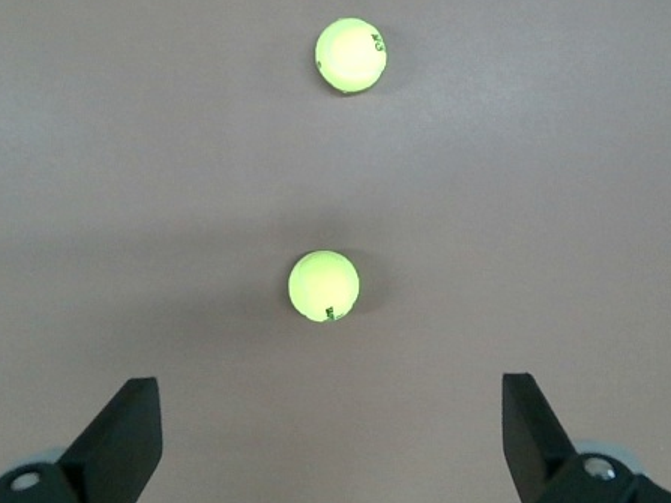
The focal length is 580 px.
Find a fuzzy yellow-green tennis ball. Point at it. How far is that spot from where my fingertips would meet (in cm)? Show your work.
Where the fingertips would meet: pixel (331, 385), depth ≈ 16.4 cm
Fuzzy yellow-green tennis ball: pixel (324, 283), depth ≈ 54.3 cm
Forward = object depth − fingertip depth = 54.3 − 16.4 = 37.9 cm
Right of the fingertips ≈ -3.1 cm
Down from the fingertips ≈ 4.3 cm
Distance = √(forward² + right² + down²) = √(37.9² + (-3.1)² + 4.3²) = 38.3 cm
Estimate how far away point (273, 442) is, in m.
0.61
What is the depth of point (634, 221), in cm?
59.9
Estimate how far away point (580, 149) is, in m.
0.59
